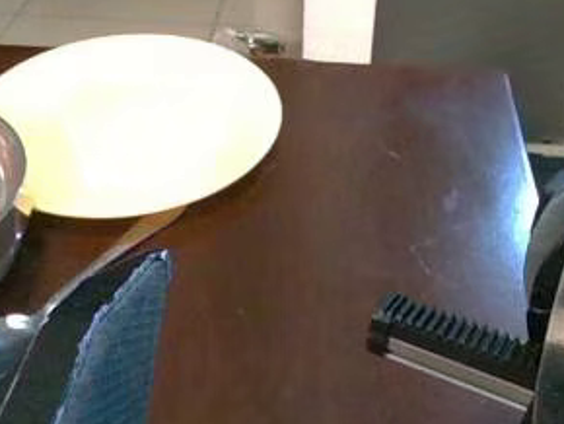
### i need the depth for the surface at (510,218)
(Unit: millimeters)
482 mm

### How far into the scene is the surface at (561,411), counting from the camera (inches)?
3.2 in

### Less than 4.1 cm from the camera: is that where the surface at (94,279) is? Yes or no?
no

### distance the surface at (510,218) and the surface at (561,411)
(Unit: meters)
0.416 m

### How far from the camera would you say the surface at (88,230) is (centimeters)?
46.7 cm

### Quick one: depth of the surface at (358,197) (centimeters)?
48.7 cm

